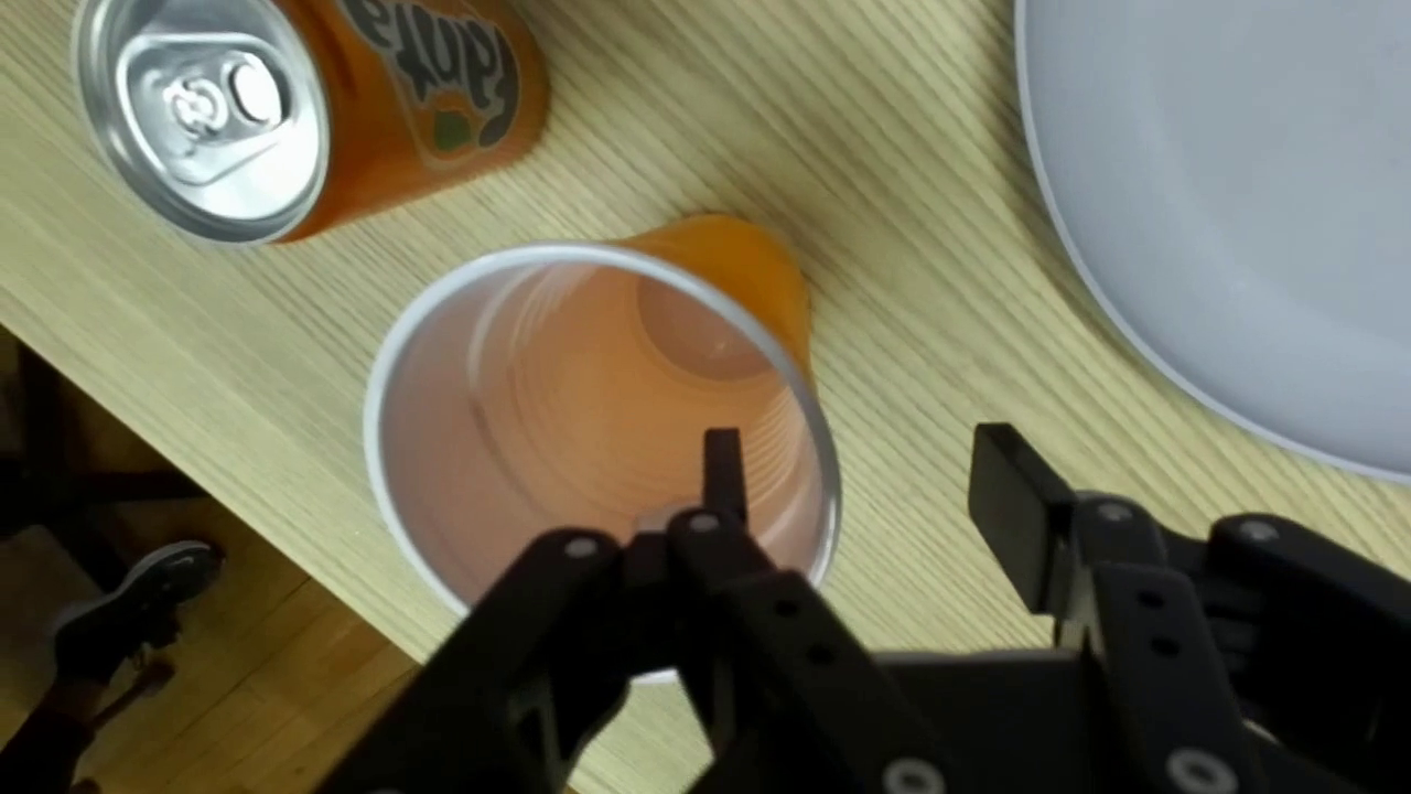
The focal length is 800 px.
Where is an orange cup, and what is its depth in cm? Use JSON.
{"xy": [573, 385], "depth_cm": 21.2}
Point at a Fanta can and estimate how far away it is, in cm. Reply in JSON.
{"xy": [332, 122], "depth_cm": 15.0}
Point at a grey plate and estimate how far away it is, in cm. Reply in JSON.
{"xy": [1236, 220], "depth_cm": 21.2}
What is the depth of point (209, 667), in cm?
151.1
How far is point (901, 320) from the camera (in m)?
0.246
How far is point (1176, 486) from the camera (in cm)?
24.8
